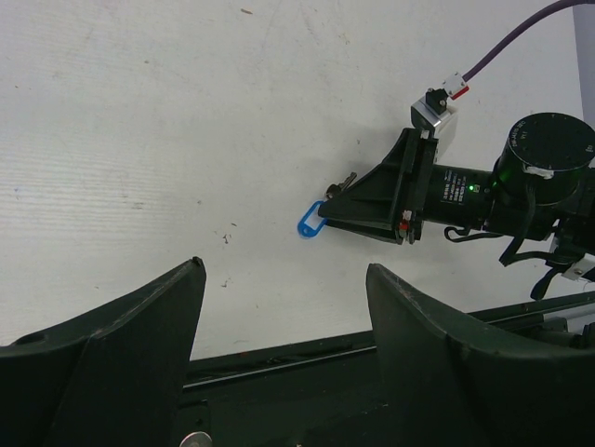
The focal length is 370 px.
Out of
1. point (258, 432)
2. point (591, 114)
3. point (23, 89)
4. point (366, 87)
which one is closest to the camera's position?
point (23, 89)

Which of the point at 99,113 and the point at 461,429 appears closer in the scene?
the point at 461,429

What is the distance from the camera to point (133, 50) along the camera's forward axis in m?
0.317

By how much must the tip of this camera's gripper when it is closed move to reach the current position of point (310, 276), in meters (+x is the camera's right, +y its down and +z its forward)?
(0.020, 0.034, 0.237)

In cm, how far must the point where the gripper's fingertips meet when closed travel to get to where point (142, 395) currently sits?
7.1

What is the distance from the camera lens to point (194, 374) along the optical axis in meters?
0.322

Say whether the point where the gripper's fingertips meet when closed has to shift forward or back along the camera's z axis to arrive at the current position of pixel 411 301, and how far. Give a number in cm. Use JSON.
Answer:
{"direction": "back", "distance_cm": 5.0}

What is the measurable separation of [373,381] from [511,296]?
0.291 meters

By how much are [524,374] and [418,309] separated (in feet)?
0.159

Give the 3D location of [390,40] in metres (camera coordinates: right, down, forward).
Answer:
(0.124, -0.244, 0.473)

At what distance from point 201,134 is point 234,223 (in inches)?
3.51

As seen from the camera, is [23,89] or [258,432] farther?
[258,432]

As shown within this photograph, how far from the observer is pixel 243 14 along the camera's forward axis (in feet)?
1.221

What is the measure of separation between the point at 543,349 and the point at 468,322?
0.021 meters

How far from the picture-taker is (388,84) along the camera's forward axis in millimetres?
465

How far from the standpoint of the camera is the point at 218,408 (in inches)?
12.92

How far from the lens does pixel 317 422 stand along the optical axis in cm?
37.5

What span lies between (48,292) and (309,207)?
244mm

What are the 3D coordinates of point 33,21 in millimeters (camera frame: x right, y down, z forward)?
(-204, -161, 283)

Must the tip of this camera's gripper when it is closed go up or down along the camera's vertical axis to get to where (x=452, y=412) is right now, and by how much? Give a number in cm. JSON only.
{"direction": "down", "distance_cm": 1.7}

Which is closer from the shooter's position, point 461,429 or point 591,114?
point 461,429

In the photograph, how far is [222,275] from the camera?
1.119ft

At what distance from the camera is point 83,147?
0.293 meters

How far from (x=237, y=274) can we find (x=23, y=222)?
174 mm

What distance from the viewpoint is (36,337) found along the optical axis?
0.075 meters

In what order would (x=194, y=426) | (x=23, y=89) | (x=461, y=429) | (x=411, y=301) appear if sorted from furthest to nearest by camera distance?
(x=194, y=426)
(x=23, y=89)
(x=411, y=301)
(x=461, y=429)

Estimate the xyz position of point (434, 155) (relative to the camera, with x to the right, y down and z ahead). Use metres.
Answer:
(0.127, -0.066, 0.334)
